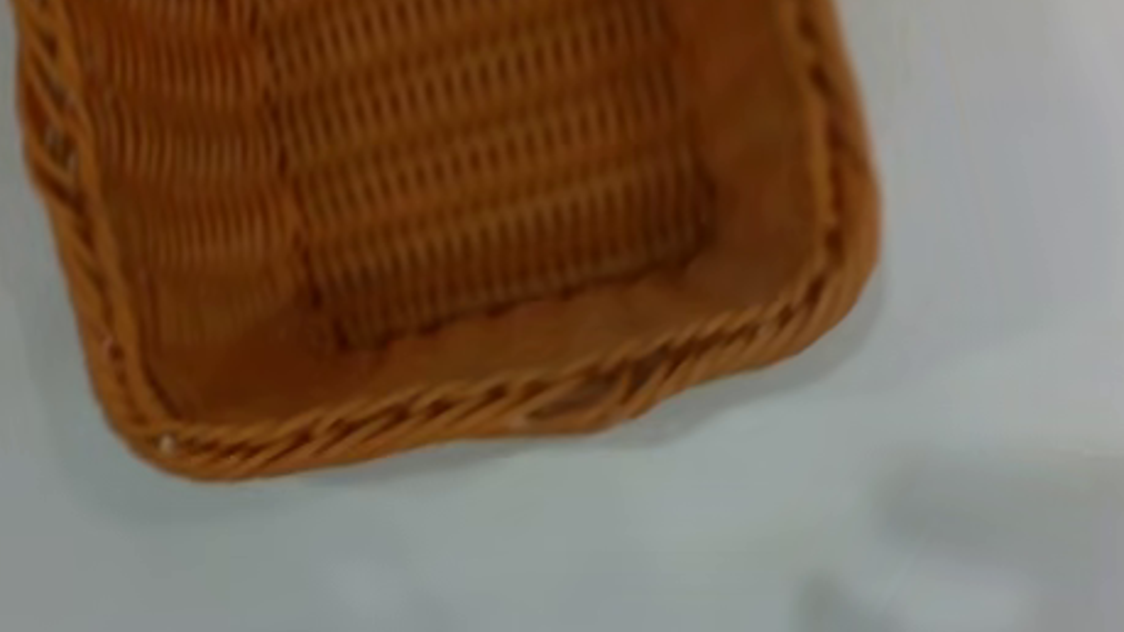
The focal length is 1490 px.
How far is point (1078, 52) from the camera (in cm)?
41.6
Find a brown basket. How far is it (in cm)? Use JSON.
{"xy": [434, 135], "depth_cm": 44.2}
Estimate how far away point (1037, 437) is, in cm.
41.0
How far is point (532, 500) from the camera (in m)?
0.439
